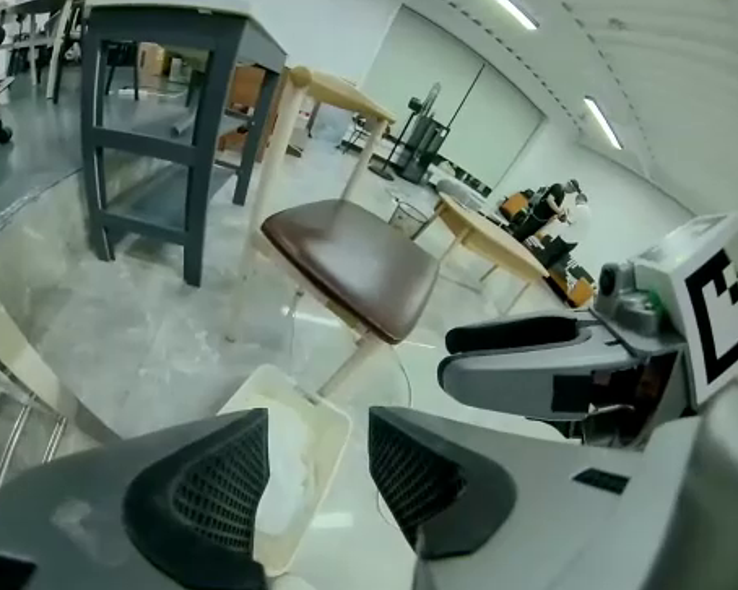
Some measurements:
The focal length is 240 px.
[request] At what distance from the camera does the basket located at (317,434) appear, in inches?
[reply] 21.3 inches
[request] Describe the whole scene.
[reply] The camera looks out past gripper jaws into a large white room with a shiny pale floor, and another gripper with a black and white marker on it is at the right. A wooden chair with a dark brown seat stands in the middle, near tall grey furniture and a light wooden table, with a pale bin holding something white below. People are near the wall in the background, and strip lights are on the ceiling.
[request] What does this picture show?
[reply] A robot gripper's view of a bright room with a dark-seated wooden chair, a grey stool-like piece of furniture, a wooden table and people in the background.
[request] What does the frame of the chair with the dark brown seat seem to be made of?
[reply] Light-coloured wood
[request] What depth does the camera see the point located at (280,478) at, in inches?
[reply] 17.5 inches
